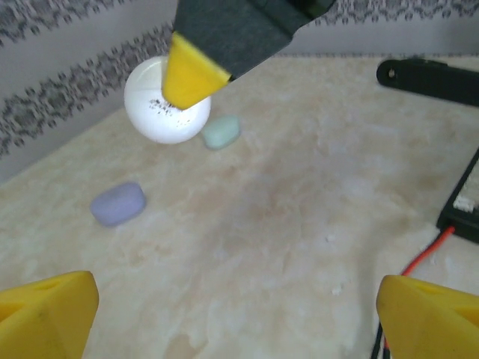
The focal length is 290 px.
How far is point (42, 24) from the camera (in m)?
0.463
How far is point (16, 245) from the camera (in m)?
0.339
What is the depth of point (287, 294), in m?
0.233
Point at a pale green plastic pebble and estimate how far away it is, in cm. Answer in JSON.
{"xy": [222, 132], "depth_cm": 40.6}
